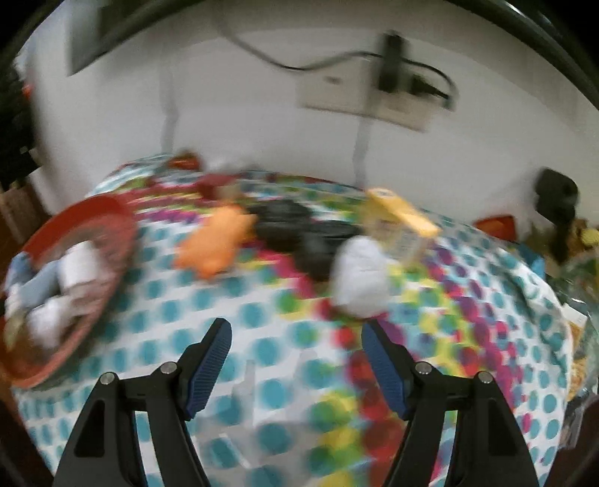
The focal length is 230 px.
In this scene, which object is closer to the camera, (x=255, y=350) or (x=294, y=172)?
(x=255, y=350)

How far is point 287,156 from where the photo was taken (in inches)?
13.09

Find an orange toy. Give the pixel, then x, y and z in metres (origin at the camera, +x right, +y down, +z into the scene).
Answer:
(215, 242), at (-0.069, -0.014, 0.191)

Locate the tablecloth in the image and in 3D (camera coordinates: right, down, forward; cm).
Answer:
[262,337], at (-2.6, 6.3, 17.5)

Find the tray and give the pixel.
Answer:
[75,229]

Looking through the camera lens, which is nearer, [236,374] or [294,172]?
[236,374]

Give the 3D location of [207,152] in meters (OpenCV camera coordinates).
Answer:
(-0.160, -0.196, 0.369)

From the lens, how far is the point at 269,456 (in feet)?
0.363

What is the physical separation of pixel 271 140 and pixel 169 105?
0.226 meters

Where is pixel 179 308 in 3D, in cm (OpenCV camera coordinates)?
(-10.5, 4.5, 18.8)

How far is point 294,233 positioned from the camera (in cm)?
21.3

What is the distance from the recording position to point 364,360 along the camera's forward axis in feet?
0.531

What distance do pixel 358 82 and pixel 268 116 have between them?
0.464 ft

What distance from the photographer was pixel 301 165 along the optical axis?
1.104 feet

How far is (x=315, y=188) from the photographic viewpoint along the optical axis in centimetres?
32.4

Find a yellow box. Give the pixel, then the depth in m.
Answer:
(403, 225), 0.206 m

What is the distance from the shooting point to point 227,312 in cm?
18.9

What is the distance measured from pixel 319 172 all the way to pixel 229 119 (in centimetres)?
17.2

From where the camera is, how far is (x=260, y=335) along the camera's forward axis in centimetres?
17.6

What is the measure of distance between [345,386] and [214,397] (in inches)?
3.80

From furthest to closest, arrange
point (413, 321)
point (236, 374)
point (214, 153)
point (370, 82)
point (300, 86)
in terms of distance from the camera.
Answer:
point (214, 153), point (300, 86), point (370, 82), point (413, 321), point (236, 374)
